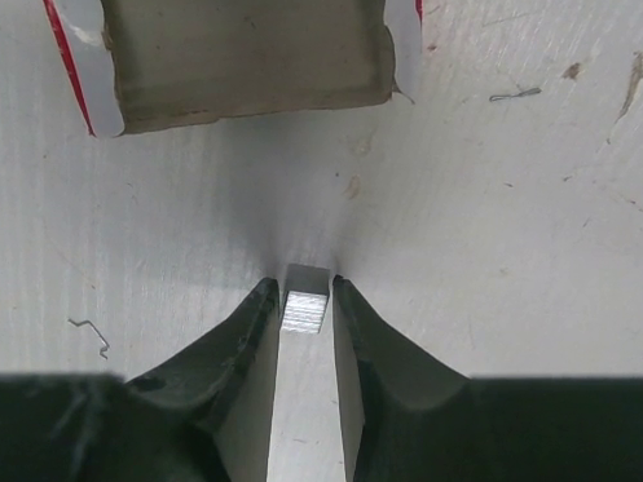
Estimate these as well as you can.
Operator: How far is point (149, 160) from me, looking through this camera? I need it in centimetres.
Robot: The camera is 12.8 cm from point (149, 160).
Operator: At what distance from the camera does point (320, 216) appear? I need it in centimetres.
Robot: I'd say 14.0 cm.
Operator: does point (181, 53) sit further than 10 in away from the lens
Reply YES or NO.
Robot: NO
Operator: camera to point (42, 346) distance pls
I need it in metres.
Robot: Roughly 0.161 m from the viewpoint.
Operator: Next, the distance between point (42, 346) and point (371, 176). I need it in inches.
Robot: That's roughly 4.7 in.
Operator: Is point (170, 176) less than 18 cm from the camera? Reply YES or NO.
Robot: YES
